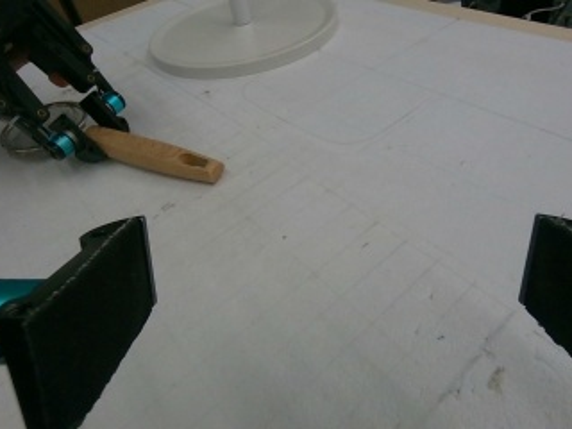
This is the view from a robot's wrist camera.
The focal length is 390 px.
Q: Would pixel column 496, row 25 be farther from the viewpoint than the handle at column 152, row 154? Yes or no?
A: yes
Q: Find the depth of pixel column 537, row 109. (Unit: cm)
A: 26.3 centimetres
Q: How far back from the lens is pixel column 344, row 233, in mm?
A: 212 millimetres
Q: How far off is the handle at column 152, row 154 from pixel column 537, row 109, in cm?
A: 26.6 centimetres
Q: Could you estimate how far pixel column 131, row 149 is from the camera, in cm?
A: 27.6 centimetres
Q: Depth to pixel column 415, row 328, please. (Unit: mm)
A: 168 millimetres
